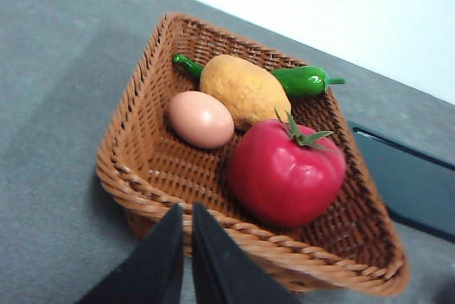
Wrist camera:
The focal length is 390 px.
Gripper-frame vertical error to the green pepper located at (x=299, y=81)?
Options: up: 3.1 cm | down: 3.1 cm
down: 3.1 cm
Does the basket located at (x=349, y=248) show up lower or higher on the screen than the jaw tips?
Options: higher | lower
lower
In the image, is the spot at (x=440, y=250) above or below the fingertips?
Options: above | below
below
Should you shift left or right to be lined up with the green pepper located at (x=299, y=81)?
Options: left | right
right
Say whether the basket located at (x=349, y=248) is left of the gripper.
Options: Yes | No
No
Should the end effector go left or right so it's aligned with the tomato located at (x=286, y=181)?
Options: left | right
right
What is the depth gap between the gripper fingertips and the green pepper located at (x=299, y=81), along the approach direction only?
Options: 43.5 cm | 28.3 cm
28.3 cm
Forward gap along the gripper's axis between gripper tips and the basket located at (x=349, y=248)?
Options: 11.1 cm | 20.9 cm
11.1 cm
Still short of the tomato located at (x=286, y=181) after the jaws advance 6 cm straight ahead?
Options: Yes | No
Yes
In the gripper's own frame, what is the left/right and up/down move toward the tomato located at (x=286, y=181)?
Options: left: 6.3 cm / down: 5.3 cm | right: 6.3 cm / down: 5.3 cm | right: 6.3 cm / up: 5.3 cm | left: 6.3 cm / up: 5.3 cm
right: 6.3 cm / down: 5.3 cm
